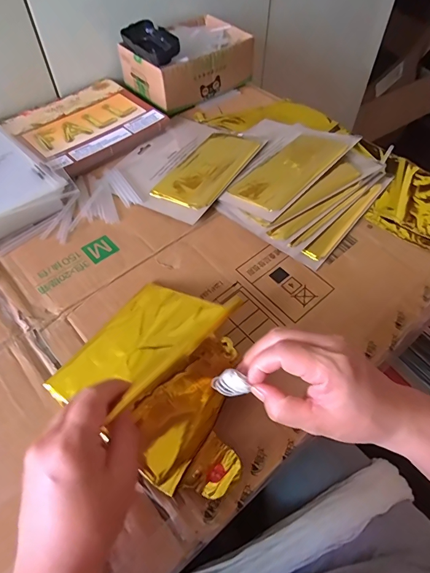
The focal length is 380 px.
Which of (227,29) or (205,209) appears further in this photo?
(227,29)

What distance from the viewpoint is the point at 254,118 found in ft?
1.97

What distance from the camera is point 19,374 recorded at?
1.165 ft

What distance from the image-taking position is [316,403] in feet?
0.89

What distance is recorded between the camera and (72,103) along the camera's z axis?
1.980 feet

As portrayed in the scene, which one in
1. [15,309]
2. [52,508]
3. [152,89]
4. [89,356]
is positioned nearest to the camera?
[52,508]

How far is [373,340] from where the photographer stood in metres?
0.38

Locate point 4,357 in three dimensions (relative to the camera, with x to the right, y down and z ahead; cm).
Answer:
(-20.2, 6.9, 36.4)

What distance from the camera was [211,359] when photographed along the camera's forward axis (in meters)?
0.37

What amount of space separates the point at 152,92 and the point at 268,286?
1.280ft

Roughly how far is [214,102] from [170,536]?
59.9cm

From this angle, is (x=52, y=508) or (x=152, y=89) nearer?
(x=52, y=508)

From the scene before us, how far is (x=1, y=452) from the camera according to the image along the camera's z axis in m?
0.32

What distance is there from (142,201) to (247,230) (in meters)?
0.14

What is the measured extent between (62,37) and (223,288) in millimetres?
606

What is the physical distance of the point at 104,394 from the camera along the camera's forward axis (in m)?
0.27

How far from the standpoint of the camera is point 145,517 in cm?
29.8

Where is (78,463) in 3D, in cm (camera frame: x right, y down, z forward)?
(-8.2, 10.6, 22.7)

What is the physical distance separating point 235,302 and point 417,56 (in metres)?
1.60

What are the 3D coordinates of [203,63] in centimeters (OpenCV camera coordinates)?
(-1.8, -34.1, 58.0)

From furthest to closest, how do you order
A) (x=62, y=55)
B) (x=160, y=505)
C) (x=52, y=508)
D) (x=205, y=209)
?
(x=62, y=55) → (x=205, y=209) → (x=160, y=505) → (x=52, y=508)

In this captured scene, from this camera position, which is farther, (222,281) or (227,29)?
(227,29)

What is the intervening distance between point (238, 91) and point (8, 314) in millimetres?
512
